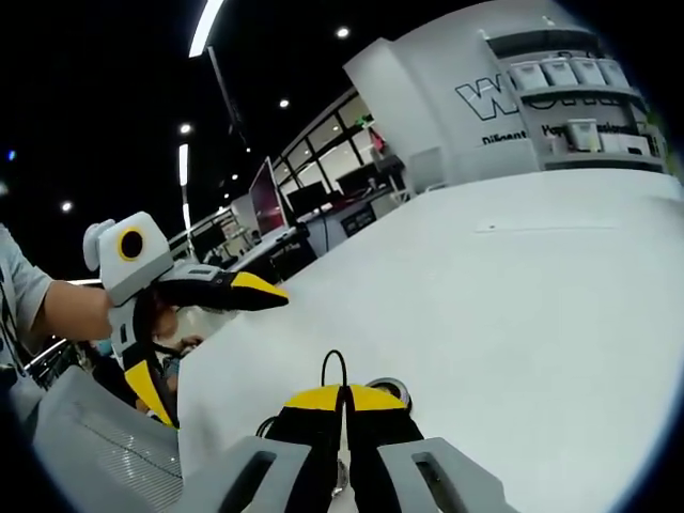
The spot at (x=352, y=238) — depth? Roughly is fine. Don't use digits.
seventy-six centimetres

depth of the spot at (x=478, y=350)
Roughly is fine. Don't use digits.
sixteen centimetres

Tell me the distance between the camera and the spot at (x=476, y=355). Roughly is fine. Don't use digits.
sixteen centimetres

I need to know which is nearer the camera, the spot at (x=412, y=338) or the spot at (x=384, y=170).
the spot at (x=412, y=338)

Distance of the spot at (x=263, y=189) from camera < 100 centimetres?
yes

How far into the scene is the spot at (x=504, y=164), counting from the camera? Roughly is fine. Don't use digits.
seventy-eight centimetres

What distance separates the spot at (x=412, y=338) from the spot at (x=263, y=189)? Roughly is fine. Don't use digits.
seventy-one centimetres

